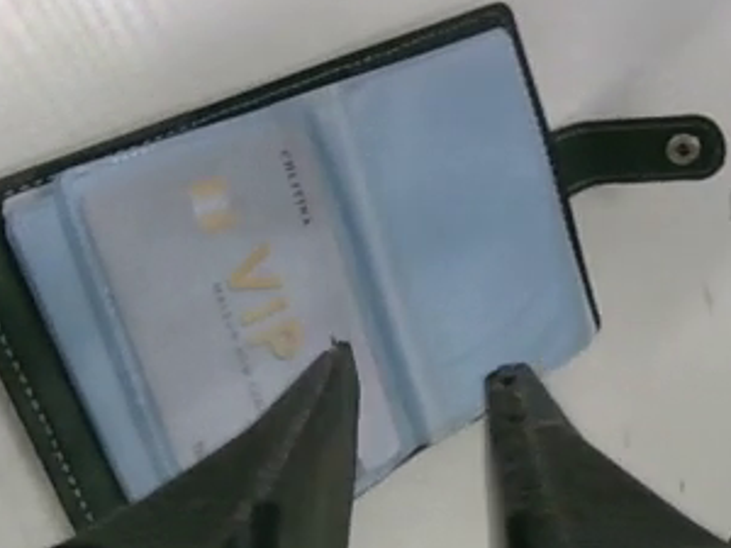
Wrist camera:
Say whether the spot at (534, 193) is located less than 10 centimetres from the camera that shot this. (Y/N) N
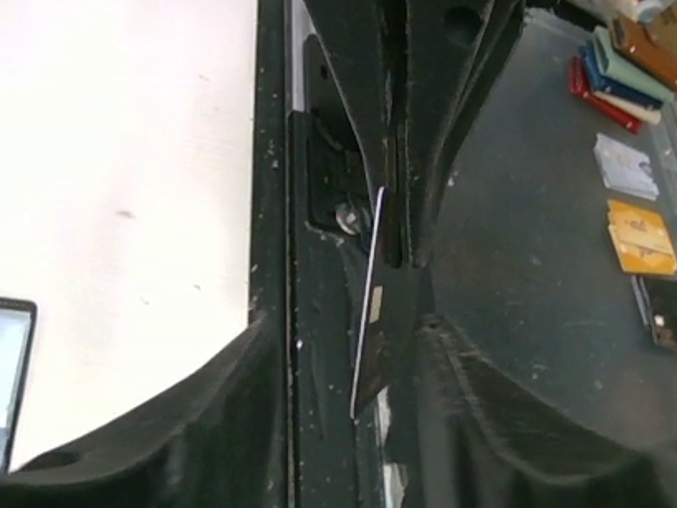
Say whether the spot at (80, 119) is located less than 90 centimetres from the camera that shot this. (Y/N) Y
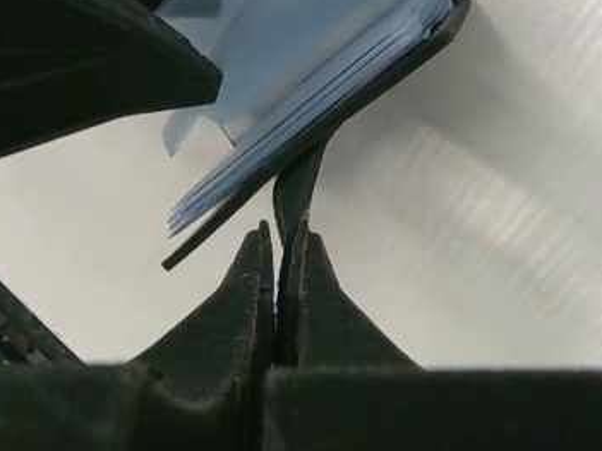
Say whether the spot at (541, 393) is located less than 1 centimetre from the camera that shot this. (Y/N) N
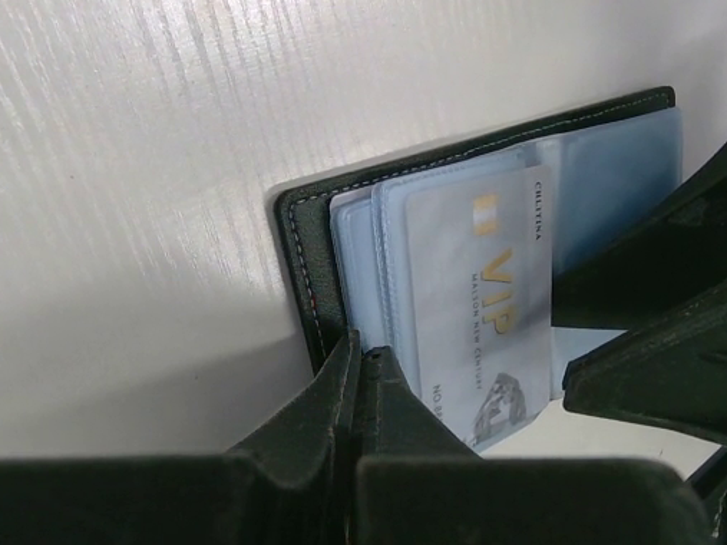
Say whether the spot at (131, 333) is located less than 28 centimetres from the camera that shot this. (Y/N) Y
